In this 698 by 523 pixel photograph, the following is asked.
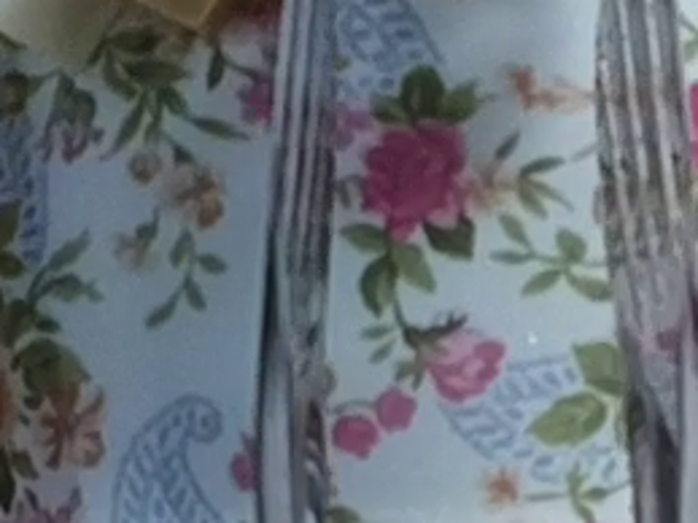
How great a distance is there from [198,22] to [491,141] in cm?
4.8

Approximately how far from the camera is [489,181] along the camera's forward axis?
0.459ft

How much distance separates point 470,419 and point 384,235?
1.25 inches

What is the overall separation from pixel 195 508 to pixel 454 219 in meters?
0.062

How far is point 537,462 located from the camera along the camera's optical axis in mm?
140

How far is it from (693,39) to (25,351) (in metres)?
0.118

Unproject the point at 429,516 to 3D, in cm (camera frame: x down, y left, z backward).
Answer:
(4.1, -1.3, -14.1)

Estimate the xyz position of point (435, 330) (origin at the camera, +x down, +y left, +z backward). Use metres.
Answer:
(0.011, -0.013, -0.141)

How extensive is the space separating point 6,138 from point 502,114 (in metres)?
0.079

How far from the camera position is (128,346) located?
0.471 ft

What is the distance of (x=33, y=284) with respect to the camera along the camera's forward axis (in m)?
0.143

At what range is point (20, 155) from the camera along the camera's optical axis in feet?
0.469

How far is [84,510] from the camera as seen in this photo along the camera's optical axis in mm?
145

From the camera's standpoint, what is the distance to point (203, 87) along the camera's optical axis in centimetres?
14.2

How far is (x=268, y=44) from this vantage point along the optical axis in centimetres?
14.1

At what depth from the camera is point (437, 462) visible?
141 millimetres

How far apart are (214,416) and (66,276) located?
33 mm

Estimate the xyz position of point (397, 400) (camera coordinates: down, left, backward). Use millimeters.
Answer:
(22, -8, -141)
